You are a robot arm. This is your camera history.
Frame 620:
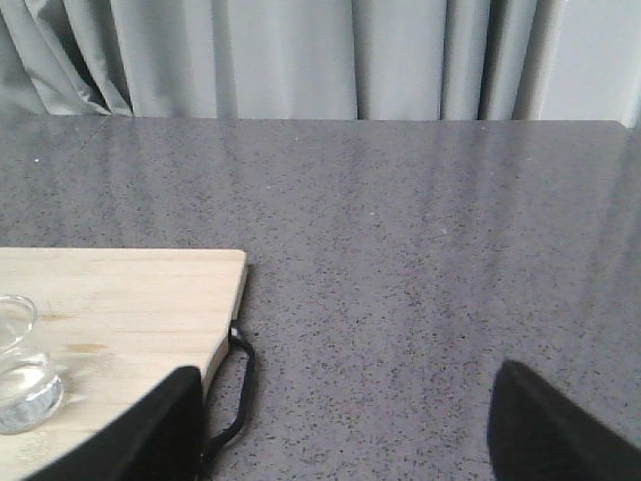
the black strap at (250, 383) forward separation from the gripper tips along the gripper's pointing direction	20 centimeters
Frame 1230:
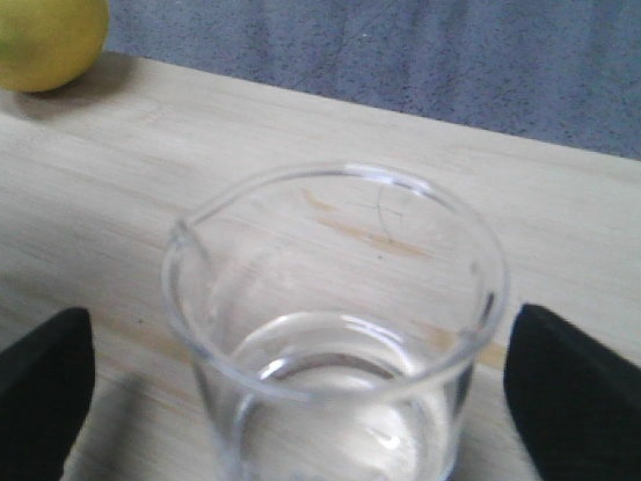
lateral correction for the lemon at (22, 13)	Left
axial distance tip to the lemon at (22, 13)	15 centimeters
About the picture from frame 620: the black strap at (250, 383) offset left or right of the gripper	6 centimeters to the left
